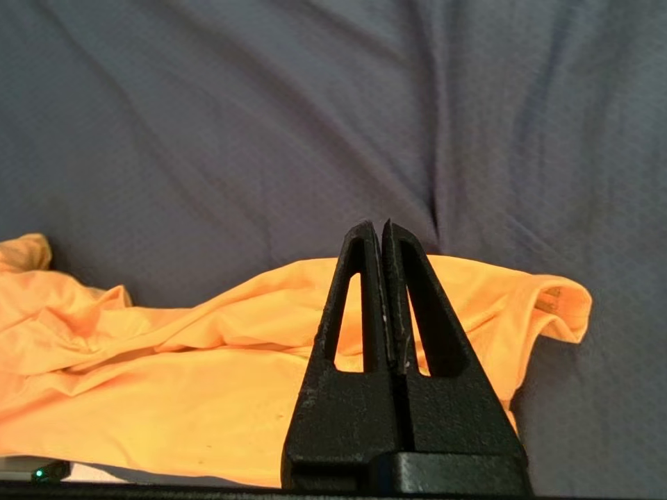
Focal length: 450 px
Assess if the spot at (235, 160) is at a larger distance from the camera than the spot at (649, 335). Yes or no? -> Yes.
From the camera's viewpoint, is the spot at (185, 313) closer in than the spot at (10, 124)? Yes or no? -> Yes.
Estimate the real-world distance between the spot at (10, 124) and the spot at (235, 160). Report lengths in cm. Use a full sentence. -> Going straight from the spot at (10, 124) to the spot at (235, 160) covers 25.2 cm.
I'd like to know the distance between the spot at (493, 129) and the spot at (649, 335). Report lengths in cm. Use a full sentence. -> The distance of the spot at (493, 129) from the spot at (649, 335) is about 17.0 cm.
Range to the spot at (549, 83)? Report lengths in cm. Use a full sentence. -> The z-distance from the camera to the spot at (549, 83) is 31.5 cm.
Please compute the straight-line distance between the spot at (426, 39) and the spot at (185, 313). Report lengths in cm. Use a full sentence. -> The spot at (185, 313) lies at a distance from the spot at (426, 39) of about 28.3 cm.
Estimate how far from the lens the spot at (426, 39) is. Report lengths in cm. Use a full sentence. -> The distance between the lens and the spot at (426, 39) is 33.9 cm.
